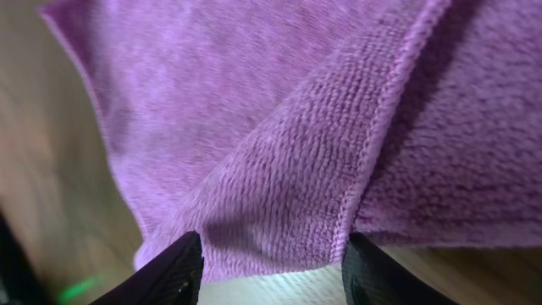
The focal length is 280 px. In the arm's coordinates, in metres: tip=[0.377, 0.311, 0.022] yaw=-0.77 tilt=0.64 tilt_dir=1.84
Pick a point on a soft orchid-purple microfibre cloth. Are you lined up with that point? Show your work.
Soft orchid-purple microfibre cloth: pixel (313, 119)
Spot straight below the gripper: (284, 239)
Gap right in the picture ≈ 0.011 m
Gap up in the picture ≈ 0.045 m
Picture right, in the arm's axes = (cos(yaw), sin(yaw)) = (cos(-0.77), sin(-0.77)) = (0.718, -0.696)
Picture up, in the arm's axes = (-sin(yaw), cos(yaw)) = (0.696, 0.718)
Move = gap right * picture right + gap up * picture up = 0.011 * (0.718, -0.696) + 0.045 * (0.696, 0.718) = (0.039, 0.025) m
Target = tip + move = (0.377, 0.311) + (0.039, 0.025) = (0.416, 0.336) m
Length of the move = sqrt(0.039^2 + 0.025^2) = 0.046 m
Lined up (within 0.02 m)? 0.046 >= 0.02, so no
